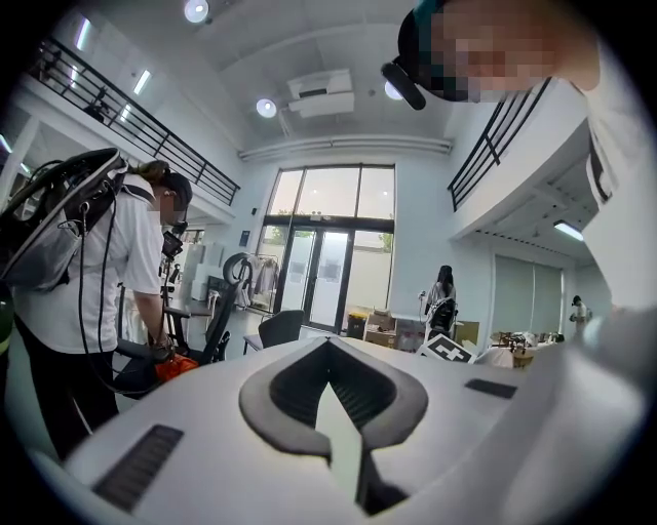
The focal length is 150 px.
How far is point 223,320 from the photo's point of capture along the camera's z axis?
0.549m

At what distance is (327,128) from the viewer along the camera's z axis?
384.8 centimetres

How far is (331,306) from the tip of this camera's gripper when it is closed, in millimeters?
3561

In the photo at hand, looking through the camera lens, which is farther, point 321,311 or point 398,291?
point 321,311

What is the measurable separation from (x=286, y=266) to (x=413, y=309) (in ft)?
10.190

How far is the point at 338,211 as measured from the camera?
3918 mm

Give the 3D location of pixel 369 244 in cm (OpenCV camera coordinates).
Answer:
(101.1, -44.7, 360.0)

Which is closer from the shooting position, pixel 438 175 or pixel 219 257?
pixel 438 175

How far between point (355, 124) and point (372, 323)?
527.8 centimetres

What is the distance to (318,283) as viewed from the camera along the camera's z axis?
12.157ft

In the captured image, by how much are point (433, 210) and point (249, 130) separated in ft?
20.339

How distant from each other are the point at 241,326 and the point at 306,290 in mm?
1650

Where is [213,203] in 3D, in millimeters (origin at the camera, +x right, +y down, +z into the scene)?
(-3057, -1623, 3523)

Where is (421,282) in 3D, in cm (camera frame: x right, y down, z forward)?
(195.7, 39.5, 291.2)

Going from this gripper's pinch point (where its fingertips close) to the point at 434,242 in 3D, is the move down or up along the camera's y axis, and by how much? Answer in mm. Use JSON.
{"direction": "up", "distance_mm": 506}

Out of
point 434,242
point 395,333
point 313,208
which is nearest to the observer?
point 395,333

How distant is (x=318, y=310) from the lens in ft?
11.786

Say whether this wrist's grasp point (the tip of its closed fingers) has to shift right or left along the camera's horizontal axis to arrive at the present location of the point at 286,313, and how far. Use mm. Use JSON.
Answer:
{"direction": "left", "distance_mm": 329}

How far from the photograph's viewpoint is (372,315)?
106.97 inches

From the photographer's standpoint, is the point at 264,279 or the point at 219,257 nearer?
the point at 264,279

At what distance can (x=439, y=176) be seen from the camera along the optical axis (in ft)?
10.215

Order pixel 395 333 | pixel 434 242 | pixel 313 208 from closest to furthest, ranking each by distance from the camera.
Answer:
pixel 395 333
pixel 434 242
pixel 313 208

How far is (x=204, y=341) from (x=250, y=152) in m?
5.305

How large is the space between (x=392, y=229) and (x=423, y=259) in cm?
100.4

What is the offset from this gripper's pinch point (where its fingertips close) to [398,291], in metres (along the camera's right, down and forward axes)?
(1.475, 0.529, 2.887)

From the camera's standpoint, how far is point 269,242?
4.215 metres

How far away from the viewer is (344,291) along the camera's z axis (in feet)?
11.542
